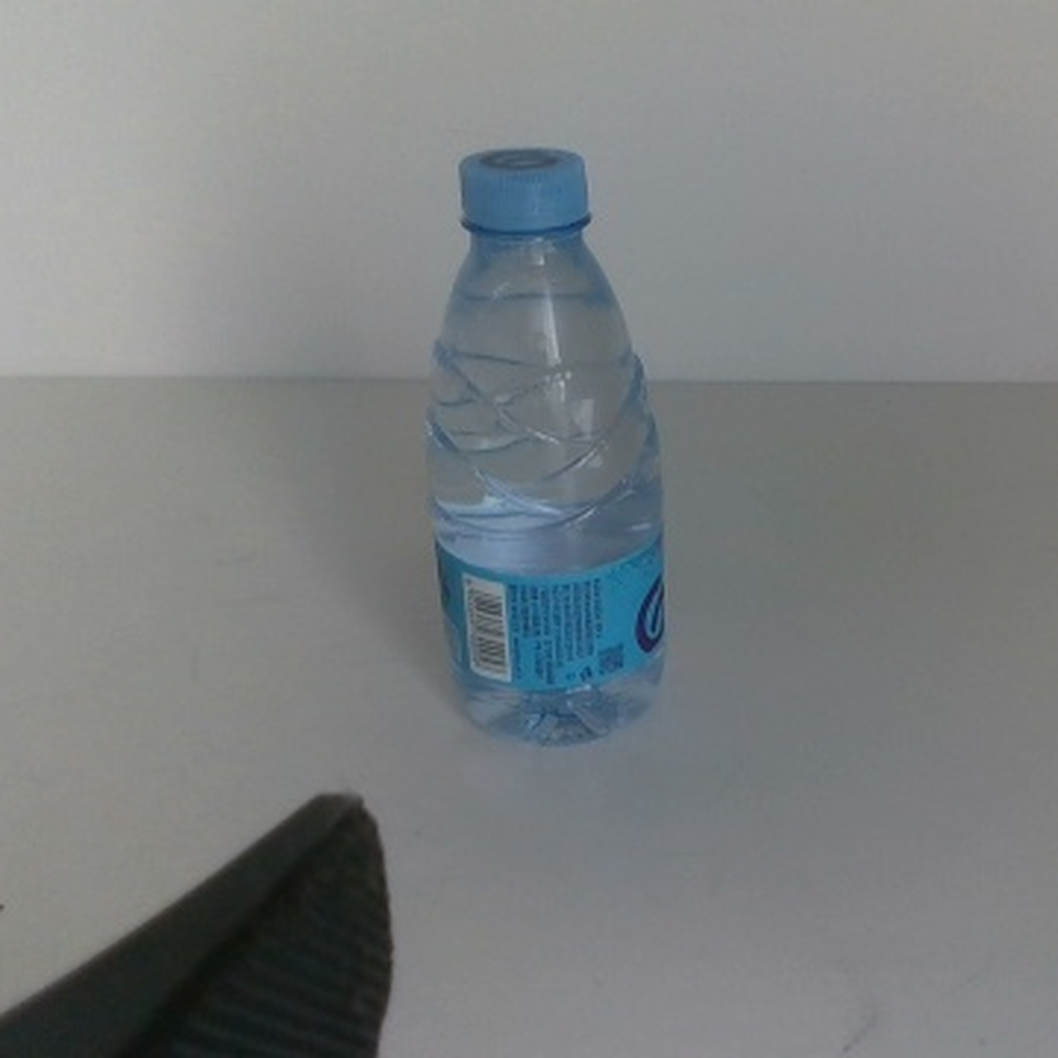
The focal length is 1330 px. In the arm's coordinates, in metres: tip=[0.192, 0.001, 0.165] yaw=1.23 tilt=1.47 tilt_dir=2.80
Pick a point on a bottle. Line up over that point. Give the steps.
Bottle: at (539, 421)
Where the gripper would land: below the image
Offset right in the image: about -0.056 m
Offset up in the image: about 0.234 m
Image right, in the arm's axes = (cos(yaw), sin(yaw)) = (cos(1.23), sin(1.23)) = (0.334, 0.942)
Image up, in the arm's axes = (-sin(yaw), cos(yaw)) = (-0.942, 0.334)
Move = offset right * image right + offset up * image up = -0.056 * (0.334, 0.942) + 0.234 * (-0.942, 0.334) = (-0.239, 0.025) m
Target = tip + move = (0.192, 0.001) + (-0.239, 0.025) = (-0.047, 0.026) m
Distance to move = sqrt((-0.239)^2 + 0.025^2) = 0.240 m
Already lined up (within 0.02 m)? 0.240 >= 0.02, so no
